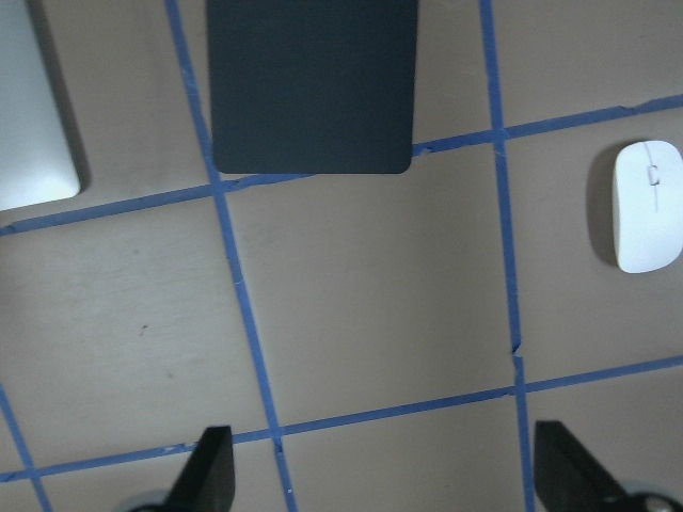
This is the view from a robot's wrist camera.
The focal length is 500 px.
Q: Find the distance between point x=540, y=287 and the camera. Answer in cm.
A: 44.3 centimetres, roughly.
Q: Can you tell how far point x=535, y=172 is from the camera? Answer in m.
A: Maybe 0.416 metres.
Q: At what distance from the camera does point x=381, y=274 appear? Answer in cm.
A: Close to 43.8 centimetres.
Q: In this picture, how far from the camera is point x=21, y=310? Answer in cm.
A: 44.2 centimetres, roughly.
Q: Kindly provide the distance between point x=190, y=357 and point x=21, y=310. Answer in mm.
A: Best guess: 154 millimetres.
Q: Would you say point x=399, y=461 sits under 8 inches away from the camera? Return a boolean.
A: false
